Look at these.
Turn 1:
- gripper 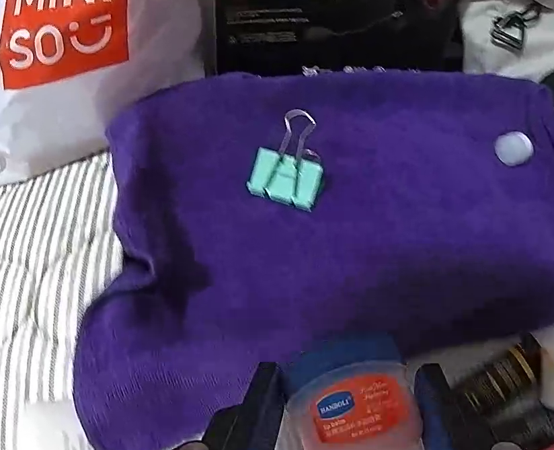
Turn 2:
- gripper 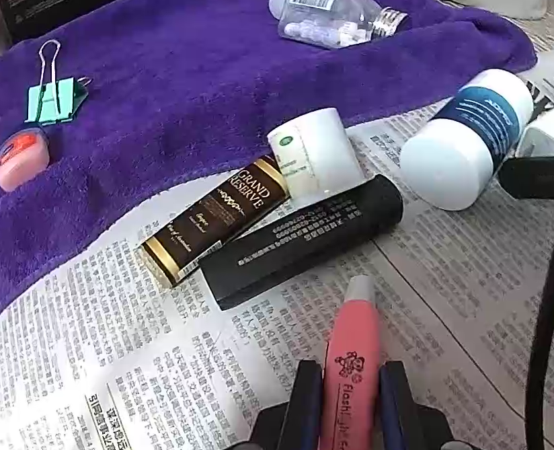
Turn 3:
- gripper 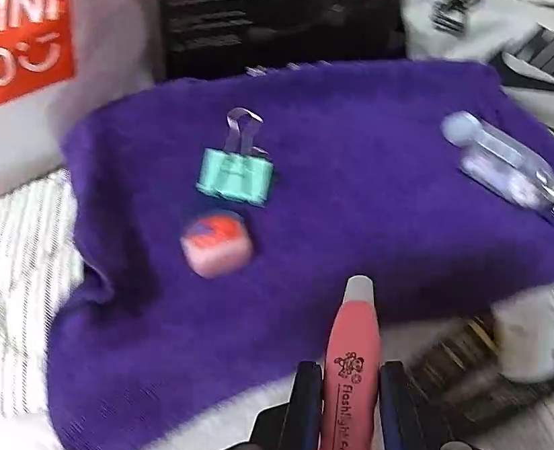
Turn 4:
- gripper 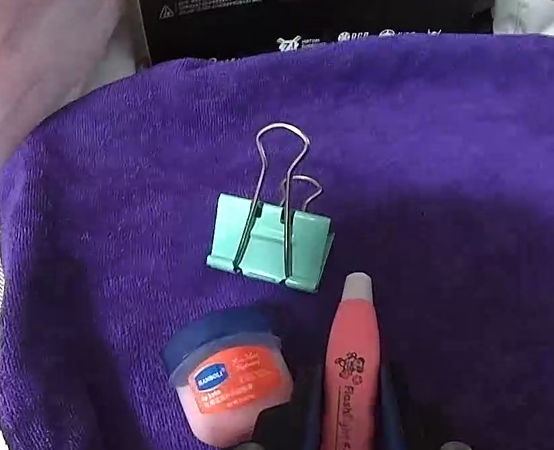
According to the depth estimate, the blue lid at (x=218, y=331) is 12 centimetres from the camera.
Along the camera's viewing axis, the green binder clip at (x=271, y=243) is 14 centimetres out.
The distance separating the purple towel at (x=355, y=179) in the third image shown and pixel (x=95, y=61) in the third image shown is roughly 20 centimetres.
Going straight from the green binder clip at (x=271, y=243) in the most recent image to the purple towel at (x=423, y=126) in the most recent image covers 11 centimetres.
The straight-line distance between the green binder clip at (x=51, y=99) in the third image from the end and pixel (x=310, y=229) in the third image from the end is 20 centimetres.
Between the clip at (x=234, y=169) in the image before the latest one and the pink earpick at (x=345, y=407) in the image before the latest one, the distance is 18 centimetres.
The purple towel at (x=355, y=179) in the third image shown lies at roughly 27 centimetres from the camera.
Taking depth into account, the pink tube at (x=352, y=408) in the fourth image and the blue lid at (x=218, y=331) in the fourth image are 4 centimetres apart.
